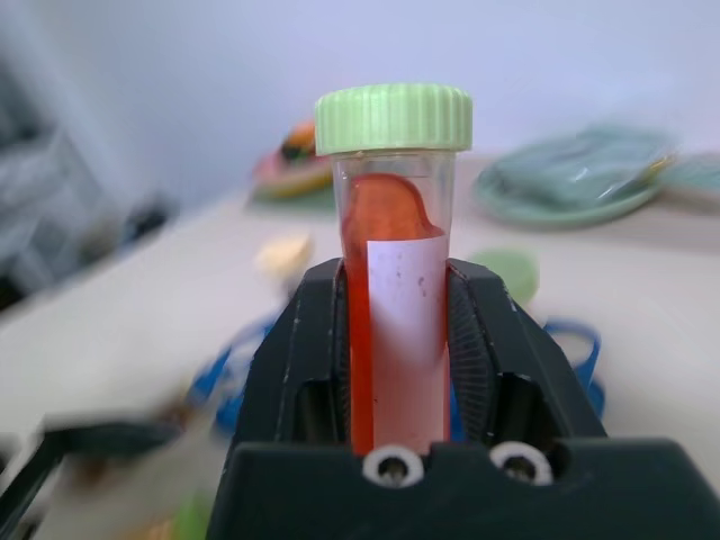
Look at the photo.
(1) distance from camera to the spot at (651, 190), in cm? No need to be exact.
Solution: 40 centimeters.
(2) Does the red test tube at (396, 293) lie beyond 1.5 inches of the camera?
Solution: Yep.
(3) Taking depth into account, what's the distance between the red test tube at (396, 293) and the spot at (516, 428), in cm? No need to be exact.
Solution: 4 centimeters.
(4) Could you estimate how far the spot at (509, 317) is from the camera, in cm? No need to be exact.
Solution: 8 centimeters.
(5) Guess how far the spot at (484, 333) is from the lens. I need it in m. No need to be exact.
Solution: 0.07 meters.
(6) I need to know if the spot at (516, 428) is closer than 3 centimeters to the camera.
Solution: Nope.
